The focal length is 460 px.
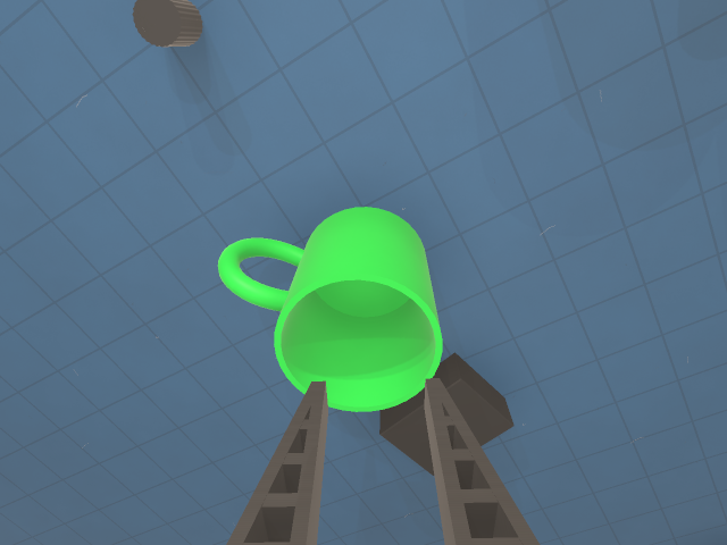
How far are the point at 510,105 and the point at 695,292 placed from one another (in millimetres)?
163

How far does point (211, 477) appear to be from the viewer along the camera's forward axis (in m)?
0.364

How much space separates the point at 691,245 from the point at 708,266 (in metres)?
0.019

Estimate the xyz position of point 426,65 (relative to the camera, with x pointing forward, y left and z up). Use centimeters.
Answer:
(22.4, -3.1, 10.1)

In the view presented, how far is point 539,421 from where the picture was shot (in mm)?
325

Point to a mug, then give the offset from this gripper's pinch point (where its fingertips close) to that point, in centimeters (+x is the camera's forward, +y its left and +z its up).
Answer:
(350, 318), offset (14.4, 1.2, 0.9)

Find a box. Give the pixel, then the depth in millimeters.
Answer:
(468, 399), 283 millimeters

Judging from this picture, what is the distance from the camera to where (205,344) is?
1.004 feet

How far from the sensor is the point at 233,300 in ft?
0.950

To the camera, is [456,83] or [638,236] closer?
[456,83]

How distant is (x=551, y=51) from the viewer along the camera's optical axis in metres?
0.220

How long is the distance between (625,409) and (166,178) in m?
0.331

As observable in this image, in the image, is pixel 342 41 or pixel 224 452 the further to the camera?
pixel 224 452

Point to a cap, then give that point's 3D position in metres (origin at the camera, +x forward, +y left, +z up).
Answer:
(167, 22), at (0.197, 0.084, 0.107)

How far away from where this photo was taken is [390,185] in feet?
0.828

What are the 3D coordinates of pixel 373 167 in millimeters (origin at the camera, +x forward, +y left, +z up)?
(248, -5, 57)

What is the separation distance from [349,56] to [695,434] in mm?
341

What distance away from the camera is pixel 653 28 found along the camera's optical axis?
214 millimetres

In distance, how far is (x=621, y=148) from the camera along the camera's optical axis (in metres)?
0.238

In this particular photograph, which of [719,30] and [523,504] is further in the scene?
[523,504]
